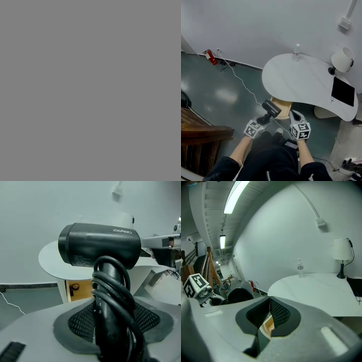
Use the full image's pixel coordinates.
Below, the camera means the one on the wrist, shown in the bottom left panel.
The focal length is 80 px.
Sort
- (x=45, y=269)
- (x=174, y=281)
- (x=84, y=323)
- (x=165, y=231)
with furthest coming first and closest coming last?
(x=174, y=281) > (x=165, y=231) > (x=45, y=269) > (x=84, y=323)

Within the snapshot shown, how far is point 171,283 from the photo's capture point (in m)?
1.720

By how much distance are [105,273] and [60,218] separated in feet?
2.548

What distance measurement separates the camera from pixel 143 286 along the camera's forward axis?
4.514 ft

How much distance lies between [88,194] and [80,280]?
0.744 metres

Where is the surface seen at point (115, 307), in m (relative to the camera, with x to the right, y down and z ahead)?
(0.029, 0.045, 0.088)

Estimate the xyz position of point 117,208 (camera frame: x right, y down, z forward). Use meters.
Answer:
(0.251, -0.686, 0.624)

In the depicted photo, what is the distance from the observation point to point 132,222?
60.1 centimetres

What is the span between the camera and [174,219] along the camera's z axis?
0.769 metres

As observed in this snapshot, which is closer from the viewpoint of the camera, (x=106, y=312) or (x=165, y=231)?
(x=106, y=312)

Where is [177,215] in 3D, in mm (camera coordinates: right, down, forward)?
(1913, -1288, 696)

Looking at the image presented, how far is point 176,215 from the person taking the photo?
0.716m

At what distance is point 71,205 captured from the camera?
55.6cm

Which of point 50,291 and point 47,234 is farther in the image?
point 50,291

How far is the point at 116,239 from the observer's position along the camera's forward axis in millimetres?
102

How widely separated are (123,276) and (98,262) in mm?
43

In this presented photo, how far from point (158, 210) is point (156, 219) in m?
0.169

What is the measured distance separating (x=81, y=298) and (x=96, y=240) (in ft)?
1.614

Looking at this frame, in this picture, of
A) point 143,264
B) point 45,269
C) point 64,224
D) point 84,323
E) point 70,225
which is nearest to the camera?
point 84,323

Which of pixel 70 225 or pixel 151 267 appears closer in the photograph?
pixel 70 225

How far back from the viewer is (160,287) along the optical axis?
1664 mm

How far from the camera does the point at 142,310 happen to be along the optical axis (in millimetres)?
72

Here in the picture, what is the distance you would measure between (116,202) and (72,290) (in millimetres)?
931
